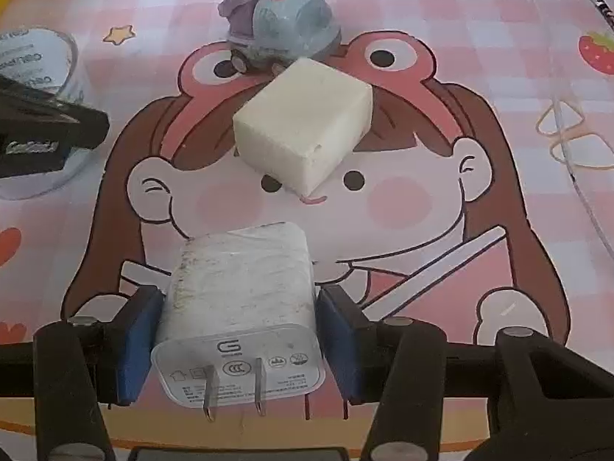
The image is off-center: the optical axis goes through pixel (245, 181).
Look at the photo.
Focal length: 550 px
1. Tell me the x, y and z of the white charger plug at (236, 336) as seen from the camera, in centimetres, with x right, y down, z forward.
[0.0, 3.9, 12.0]
